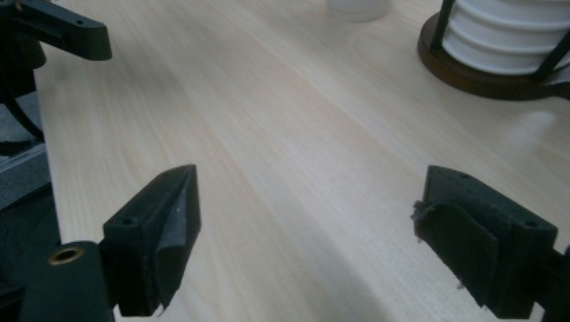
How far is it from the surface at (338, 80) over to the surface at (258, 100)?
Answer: roughly 0.062 metres
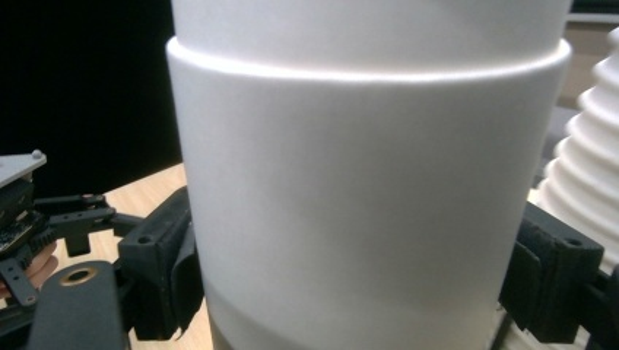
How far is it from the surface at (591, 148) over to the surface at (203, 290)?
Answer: roughly 0.172 metres
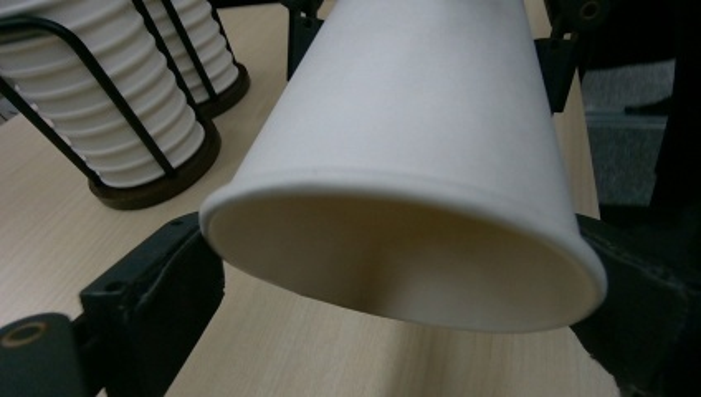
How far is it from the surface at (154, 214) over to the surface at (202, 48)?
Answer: roughly 0.149 metres
